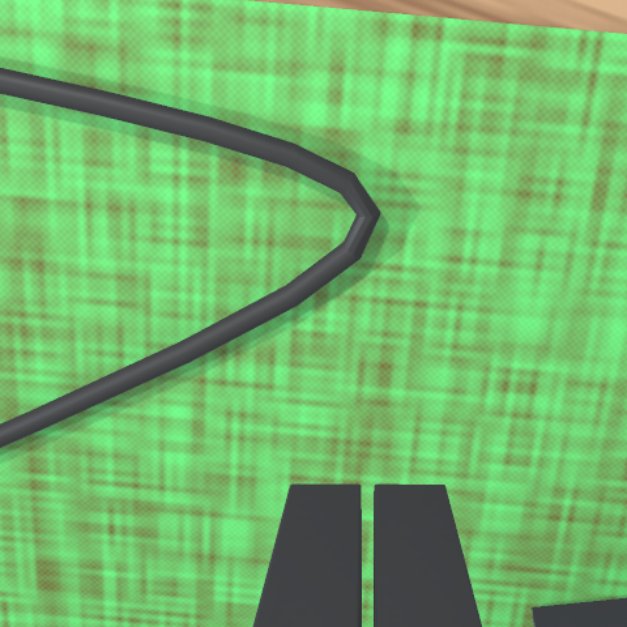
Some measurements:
Left or right: where is point [192, 63] relative to the jaws? Answer: left
How far away along the pointing direction is point [192, 63] from the gripper fingertips, in mm? Leave out the unit. Answer: 86
